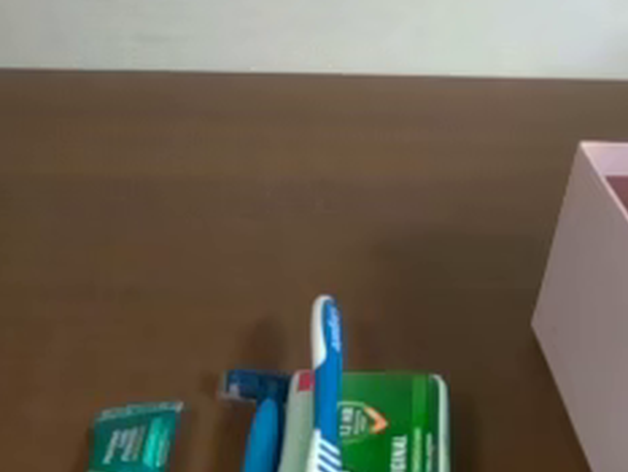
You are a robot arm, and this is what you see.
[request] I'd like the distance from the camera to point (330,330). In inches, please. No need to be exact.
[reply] 13 inches.
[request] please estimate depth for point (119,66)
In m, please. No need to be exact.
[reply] 0.61 metres.
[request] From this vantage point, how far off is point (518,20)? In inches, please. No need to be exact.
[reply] 24 inches.
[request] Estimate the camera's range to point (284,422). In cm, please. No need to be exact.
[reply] 31 centimetres.
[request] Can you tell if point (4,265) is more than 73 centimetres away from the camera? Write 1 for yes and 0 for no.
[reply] 0
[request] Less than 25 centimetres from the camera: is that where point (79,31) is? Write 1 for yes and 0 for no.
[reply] 0
